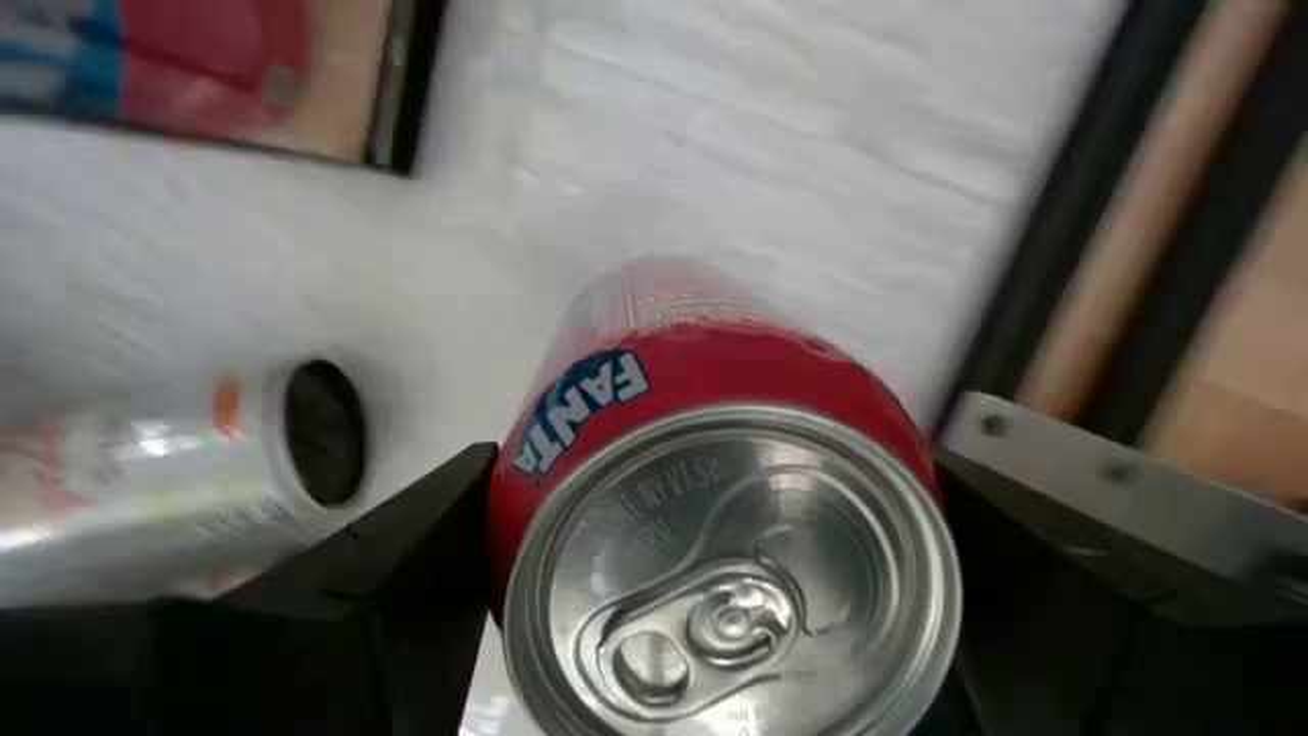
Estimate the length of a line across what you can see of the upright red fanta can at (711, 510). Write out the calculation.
Physical span ≈ 5.4 cm
Opposite edges: (491, 510), (939, 510)
Span in the image = 939 - 491 = 448 px
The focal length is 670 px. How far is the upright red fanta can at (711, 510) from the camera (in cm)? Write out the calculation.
Distance from the camera = focal length × physical span / span in the image = 670 × 5.4 / 448 = 8.1 cm
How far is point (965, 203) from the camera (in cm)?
24.8
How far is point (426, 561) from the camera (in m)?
0.072
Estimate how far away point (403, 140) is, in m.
0.225
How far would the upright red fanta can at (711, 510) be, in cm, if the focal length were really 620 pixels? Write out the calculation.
Distance from the camera = focal length × physical span / span in the image = 620 × 5.4 / 448 = 7.5 cm
